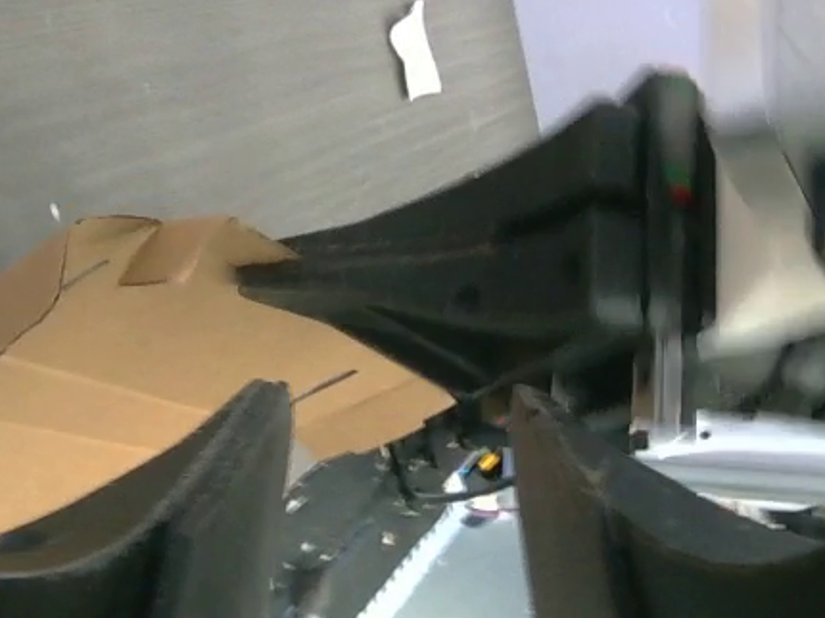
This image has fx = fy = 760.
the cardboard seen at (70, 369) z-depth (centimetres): 22
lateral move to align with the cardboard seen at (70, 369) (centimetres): left 10
